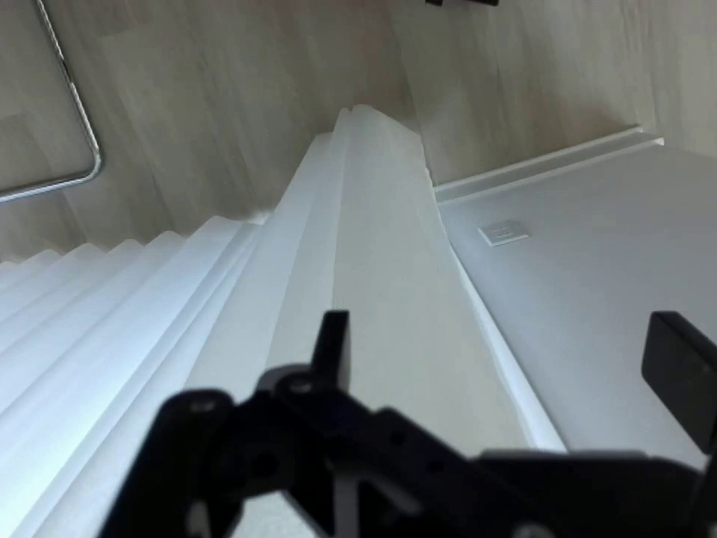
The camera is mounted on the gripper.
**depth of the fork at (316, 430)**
fork not visible

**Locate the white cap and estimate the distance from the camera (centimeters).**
not in this picture

